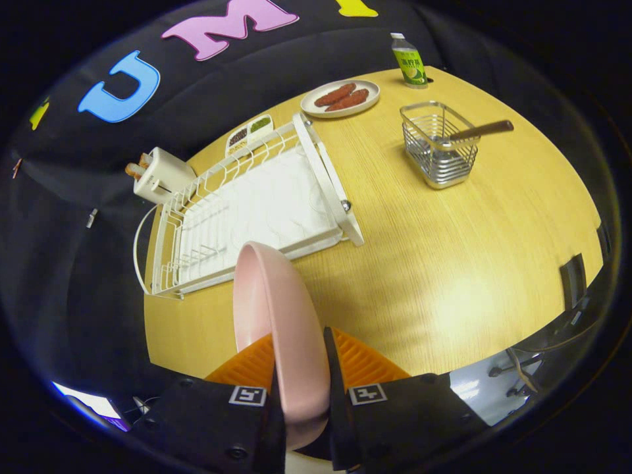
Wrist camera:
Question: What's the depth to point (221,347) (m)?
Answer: 0.306

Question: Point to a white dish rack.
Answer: (249,210)

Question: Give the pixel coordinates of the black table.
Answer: not in this picture

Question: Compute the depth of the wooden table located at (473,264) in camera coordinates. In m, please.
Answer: 0.220

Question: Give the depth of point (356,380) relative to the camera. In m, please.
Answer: 0.074

